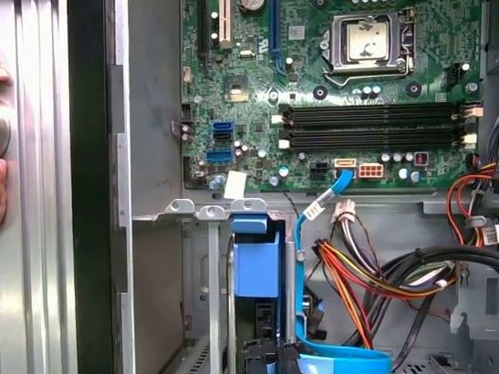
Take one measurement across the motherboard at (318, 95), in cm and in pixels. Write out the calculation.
Physical size ≈ 24.9 cm
Opposite edges: (181, 95), (480, 95)
Size in the image = 480 - 181 = 299 px
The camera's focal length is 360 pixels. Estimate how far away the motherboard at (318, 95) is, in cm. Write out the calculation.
Distance from the camera = focal length × physical size / size in the image = 360 × 24.9 / 299 = 30.0 cm
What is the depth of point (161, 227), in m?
0.28
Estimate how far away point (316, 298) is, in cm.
32.5
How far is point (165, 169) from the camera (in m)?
0.30
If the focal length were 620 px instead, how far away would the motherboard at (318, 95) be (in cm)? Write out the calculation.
Distance from the camera = focal length × physical size / size in the image = 620 × 24.9 / 299 = 51.6 cm
